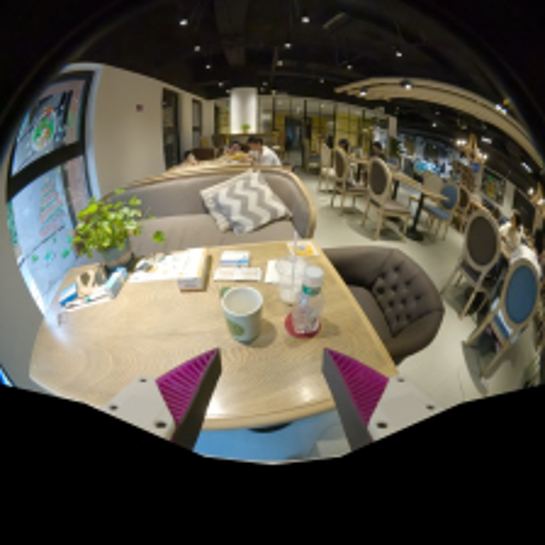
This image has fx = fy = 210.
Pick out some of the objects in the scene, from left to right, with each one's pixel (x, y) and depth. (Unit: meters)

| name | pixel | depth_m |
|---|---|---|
| green potted plant | [103, 227] | 0.521 |
| gray sofa | [173, 200] | 1.452 |
| white paper cup | [242, 305] | 0.486 |
| gray zigzag pillow | [251, 203] | 1.339 |
| clear drinking glass | [290, 271] | 0.509 |
| clear plastic bottle | [307, 307] | 0.437 |
| green potted plant | [395, 147] | 4.375 |
| gray tufted armchair | [400, 300] | 0.805 |

